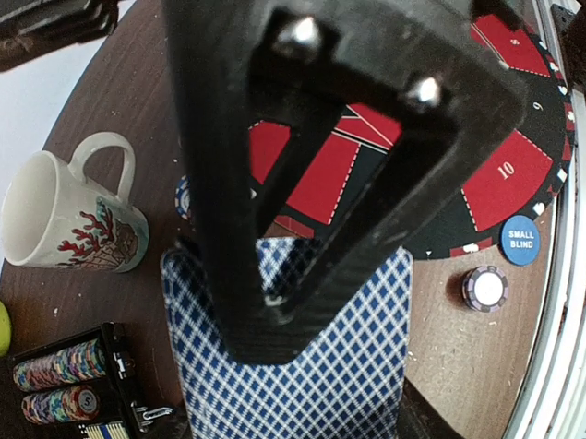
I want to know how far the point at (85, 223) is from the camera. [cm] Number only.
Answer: 20.6
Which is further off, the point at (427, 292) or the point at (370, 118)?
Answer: point at (370, 118)
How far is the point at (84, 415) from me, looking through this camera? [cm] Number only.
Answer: 23.2
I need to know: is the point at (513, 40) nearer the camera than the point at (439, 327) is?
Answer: No.
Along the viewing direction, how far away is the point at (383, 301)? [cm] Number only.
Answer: 7.1
